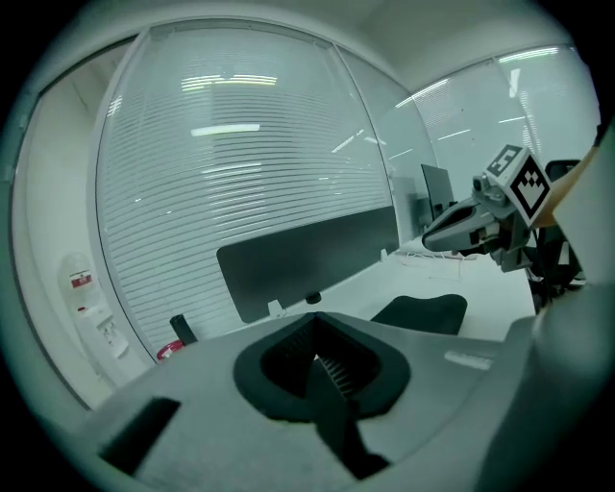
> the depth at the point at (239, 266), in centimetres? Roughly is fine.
37
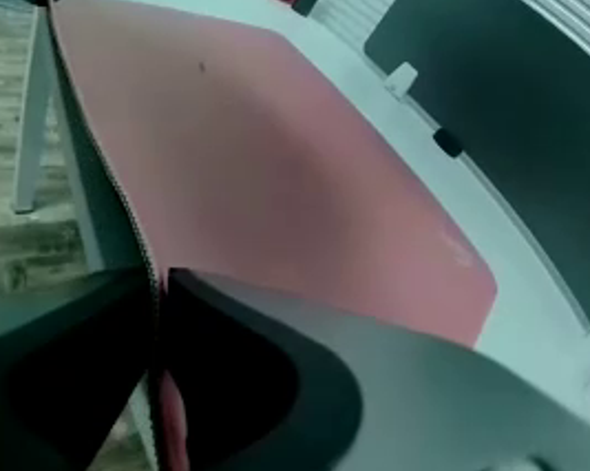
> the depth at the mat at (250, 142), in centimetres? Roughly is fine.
24
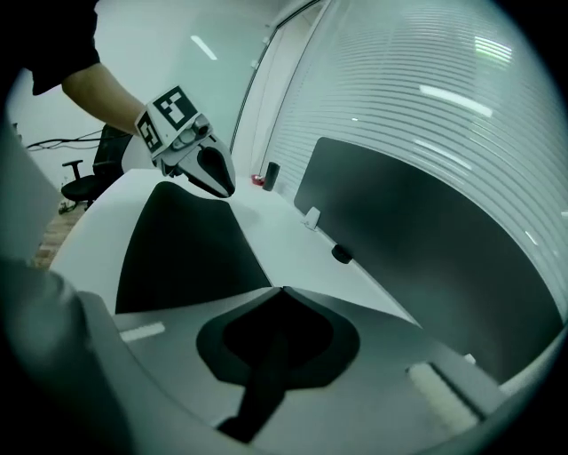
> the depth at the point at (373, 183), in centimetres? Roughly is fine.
25
